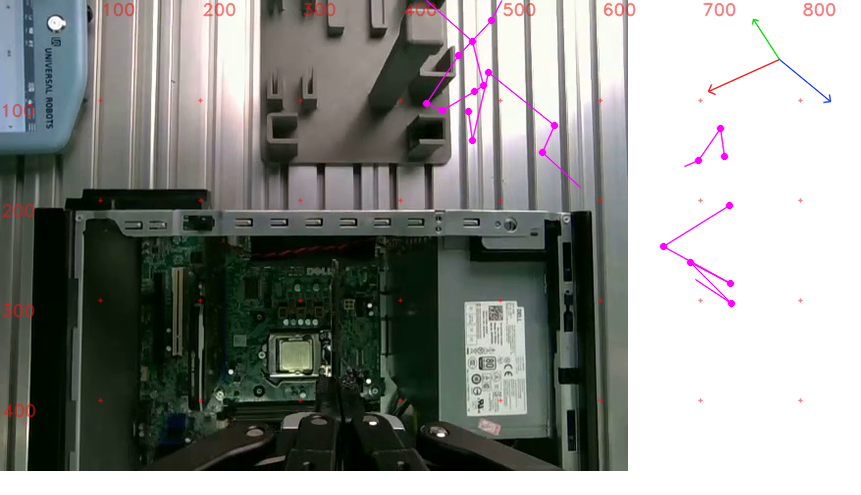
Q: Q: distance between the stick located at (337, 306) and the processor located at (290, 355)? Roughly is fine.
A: ~7 centimetres
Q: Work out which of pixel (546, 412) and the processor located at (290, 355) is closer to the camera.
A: pixel (546, 412)
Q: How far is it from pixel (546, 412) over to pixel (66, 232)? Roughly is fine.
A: ~34 centimetres
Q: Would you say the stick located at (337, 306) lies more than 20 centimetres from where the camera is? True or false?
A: true
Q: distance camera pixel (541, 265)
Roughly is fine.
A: ~27 centimetres
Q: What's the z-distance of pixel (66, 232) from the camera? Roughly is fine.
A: ~24 centimetres
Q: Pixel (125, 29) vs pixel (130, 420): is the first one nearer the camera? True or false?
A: false
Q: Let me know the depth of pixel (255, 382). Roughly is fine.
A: ~40 centimetres
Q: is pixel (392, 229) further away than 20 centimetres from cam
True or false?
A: true
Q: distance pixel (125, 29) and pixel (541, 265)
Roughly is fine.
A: ~46 centimetres
